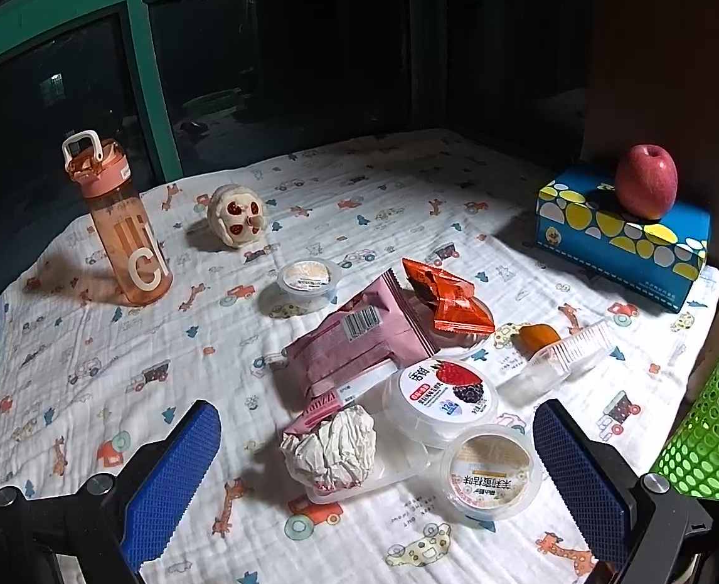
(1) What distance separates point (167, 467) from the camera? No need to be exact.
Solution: Roughly 78 mm.
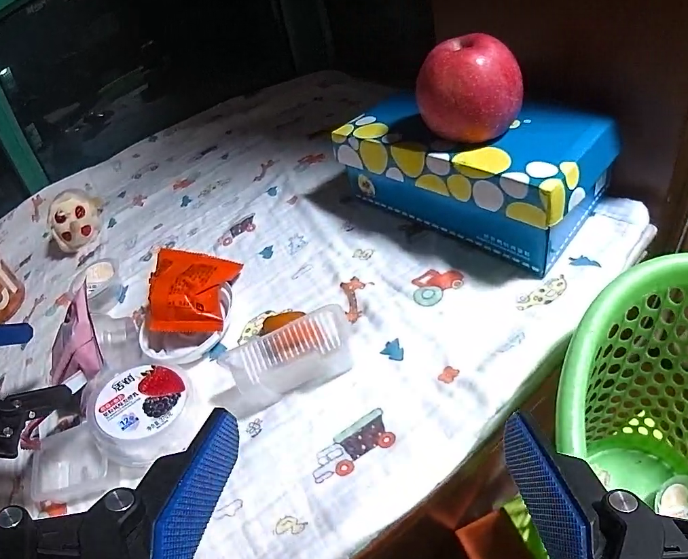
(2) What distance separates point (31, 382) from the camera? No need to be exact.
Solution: Roughly 354 mm.
